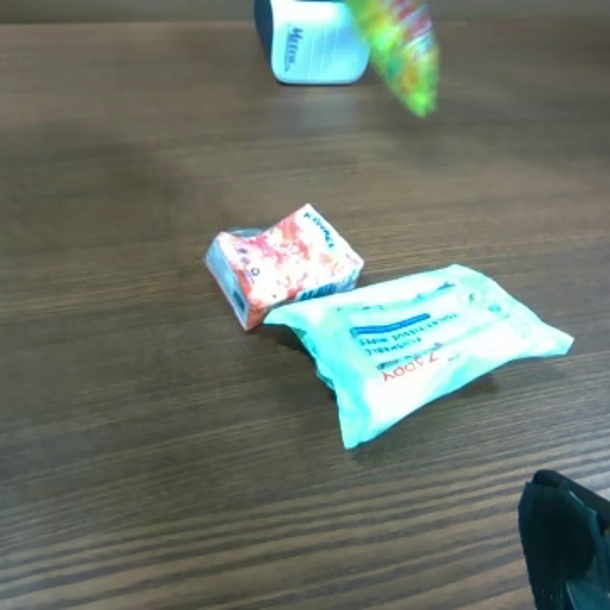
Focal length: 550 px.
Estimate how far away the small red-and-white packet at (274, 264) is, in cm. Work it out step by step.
True size ~ 7.2 cm
Edges: (220, 286), (341, 239)
Apparent size = sqrt((341 - 220)**2 + (286 - 239)**2) = 130 px
Depth = focal length * true size / apparent size = 550 * 7.2 / 130 = 30.5 cm
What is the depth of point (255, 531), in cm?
22.3
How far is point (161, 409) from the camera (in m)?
0.26
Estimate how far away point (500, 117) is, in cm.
48.1
